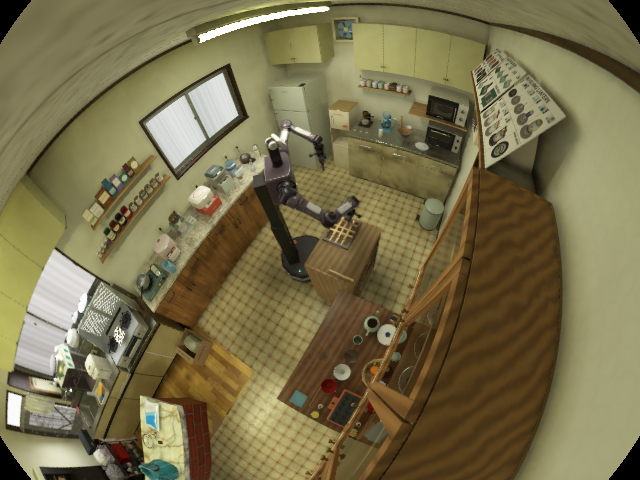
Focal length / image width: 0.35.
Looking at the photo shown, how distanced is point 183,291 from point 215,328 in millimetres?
635

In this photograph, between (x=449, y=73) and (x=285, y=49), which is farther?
(x=285, y=49)

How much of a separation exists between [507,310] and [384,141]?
2.645 metres

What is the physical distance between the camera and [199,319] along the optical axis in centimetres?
242.6

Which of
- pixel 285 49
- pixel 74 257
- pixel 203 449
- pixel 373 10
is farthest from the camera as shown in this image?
pixel 285 49

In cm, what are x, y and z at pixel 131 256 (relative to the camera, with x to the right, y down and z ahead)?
(-199.6, 17.5, 180.8)

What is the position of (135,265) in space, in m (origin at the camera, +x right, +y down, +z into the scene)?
(-2.009, 0.278, 1.880)

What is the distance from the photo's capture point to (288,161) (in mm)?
1423

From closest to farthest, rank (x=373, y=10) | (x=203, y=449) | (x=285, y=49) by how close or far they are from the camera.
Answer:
(x=203, y=449), (x=373, y=10), (x=285, y=49)

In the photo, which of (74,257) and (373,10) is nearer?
(74,257)

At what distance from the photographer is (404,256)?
2.552 m

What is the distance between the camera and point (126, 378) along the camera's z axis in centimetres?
142.9

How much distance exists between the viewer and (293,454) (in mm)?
1523

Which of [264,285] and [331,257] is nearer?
[331,257]

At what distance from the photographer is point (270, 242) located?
290.0cm

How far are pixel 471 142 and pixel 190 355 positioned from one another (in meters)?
3.960

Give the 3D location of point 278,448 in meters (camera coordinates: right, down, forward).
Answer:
(-0.419, 2.104, 1.567)

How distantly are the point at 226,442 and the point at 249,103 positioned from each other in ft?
13.387

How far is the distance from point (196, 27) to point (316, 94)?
7.819 ft

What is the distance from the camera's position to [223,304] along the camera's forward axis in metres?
2.507

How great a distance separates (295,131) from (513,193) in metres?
1.625

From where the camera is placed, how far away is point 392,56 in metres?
1.748

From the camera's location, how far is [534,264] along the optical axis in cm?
29.4
